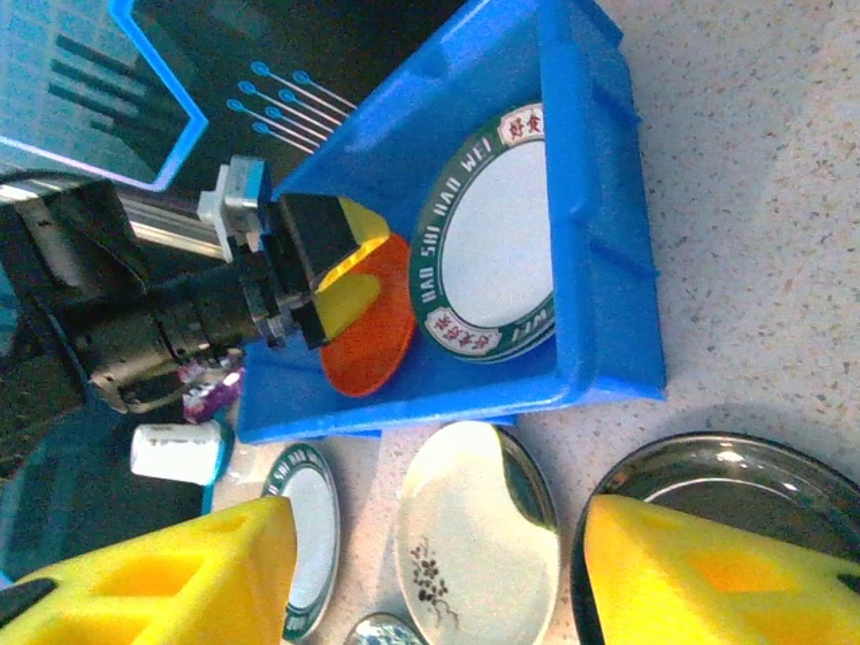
The lateral offset of the black plate near (754, 484) from the gripper fingertips is 5.3 in to the right.
The orange plate near (366, 355) is positioned to the gripper's left.
Measured against the claw, the blue plastic bin near (505, 54) lies right.
The camera is separated from the black plate near (754, 484) by 8.7 in.
